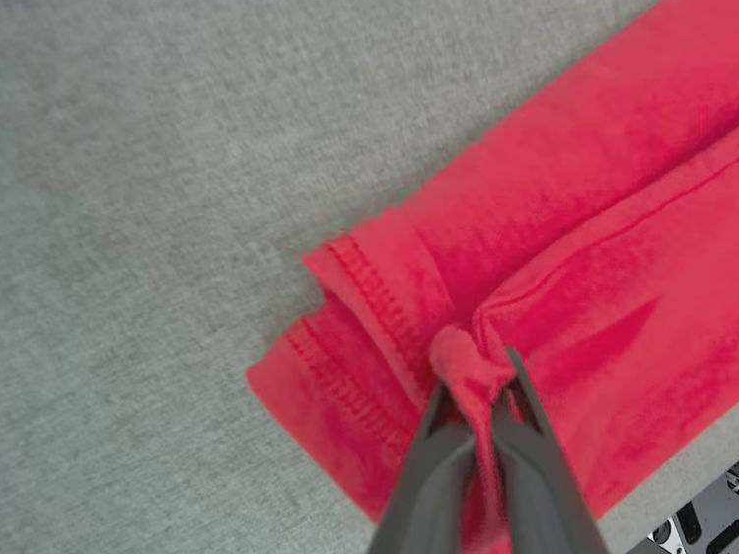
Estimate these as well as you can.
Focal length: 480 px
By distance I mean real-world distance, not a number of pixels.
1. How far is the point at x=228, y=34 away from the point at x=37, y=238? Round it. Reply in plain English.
Approximately 6 cm.
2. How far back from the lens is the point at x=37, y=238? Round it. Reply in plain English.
Maybe 12 cm.
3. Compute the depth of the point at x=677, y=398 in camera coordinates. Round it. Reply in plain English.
The camera is 15 cm from the point at x=677, y=398.
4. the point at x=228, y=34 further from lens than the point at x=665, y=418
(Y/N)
N
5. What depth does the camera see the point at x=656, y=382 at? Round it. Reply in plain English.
That's 15 cm.
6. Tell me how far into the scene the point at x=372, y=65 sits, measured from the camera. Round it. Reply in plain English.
About 13 cm from the camera.
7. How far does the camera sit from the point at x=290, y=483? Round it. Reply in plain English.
Maybe 13 cm.
